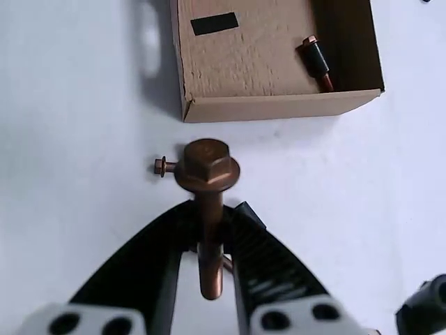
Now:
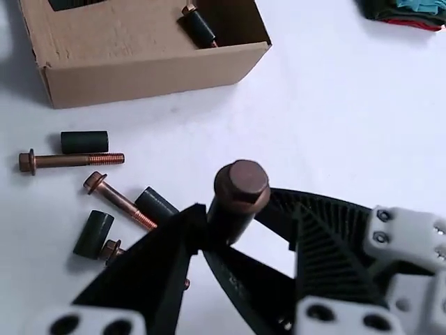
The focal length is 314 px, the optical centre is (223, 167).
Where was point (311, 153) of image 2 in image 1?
[400, 194]
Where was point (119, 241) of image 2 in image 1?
hidden
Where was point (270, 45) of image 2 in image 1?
[382, 91]
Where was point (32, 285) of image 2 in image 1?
hidden
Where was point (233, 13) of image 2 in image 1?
[352, 50]
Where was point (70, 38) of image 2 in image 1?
[203, 60]
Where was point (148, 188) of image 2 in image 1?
[244, 203]
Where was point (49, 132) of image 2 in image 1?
[176, 141]
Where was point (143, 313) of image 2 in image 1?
on the gripper
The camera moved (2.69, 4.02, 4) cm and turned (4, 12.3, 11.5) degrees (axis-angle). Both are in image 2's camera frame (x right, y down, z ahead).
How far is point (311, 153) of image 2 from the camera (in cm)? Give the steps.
In image 1: (400, 194)
Lens distortion: small
Corrected for the turn = (400, 194) rotated by (-4, -12.3, -11.5) degrees = (324, 186)
Disparity in y = 186 - 153 = 33 px
Pixels from centre = 186 - 167 = 19 px
Depth = (focal length * move down - pixels from centre * move ahead) / disparity = (314 * 4.02 - 19 * 4) / 33 = (1262.28 - 76) / 33 = 1186.28 / 33 = 35.9 cm
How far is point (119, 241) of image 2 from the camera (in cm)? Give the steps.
In image 1: hidden, so can't triangulate
Depth: about 24.0 cm
